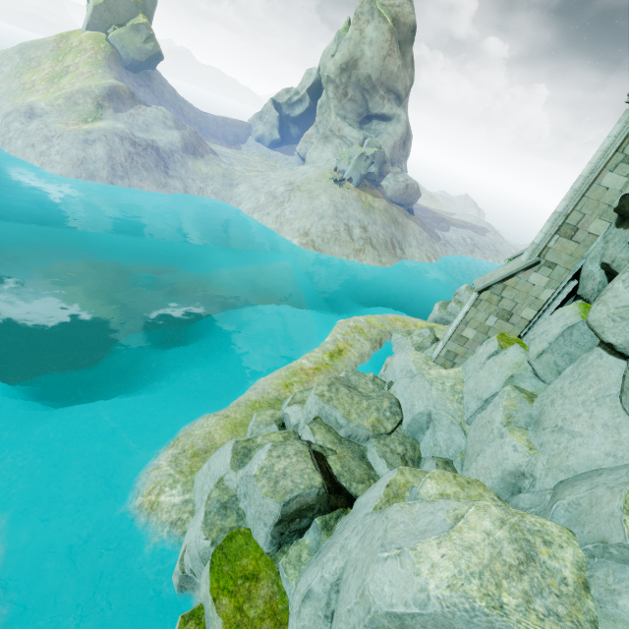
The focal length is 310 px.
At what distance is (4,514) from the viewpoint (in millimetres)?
9703

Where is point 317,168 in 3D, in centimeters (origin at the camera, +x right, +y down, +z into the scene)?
(45, -1923, 4144)

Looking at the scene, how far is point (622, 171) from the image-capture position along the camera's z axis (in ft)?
29.3

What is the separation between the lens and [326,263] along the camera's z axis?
116ft

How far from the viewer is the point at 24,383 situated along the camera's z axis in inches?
665

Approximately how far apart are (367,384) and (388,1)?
54152 millimetres

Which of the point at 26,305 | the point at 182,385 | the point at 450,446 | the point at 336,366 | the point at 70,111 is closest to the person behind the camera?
the point at 450,446

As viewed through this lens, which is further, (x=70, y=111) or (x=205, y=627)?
(x=70, y=111)

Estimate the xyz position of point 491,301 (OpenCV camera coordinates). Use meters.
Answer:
(6.53, -0.49, 11.57)

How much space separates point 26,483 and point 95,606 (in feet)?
15.3

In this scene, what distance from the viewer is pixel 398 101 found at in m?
47.2

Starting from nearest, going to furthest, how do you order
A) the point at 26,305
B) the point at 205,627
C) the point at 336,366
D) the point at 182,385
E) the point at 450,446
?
the point at 205,627 < the point at 450,446 < the point at 182,385 < the point at 336,366 < the point at 26,305

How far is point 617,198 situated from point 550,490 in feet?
28.2

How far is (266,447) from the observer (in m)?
8.89

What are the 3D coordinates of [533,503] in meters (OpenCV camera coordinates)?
(4.34, 3.76, 6.24)

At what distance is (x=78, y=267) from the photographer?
28.4 metres

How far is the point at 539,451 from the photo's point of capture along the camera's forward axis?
23.0ft

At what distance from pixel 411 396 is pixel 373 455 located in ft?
8.53

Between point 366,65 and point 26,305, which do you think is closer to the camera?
point 26,305

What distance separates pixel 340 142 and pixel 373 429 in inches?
1724

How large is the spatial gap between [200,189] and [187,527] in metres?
38.2

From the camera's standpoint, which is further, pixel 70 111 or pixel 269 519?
pixel 70 111

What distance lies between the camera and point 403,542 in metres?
4.85
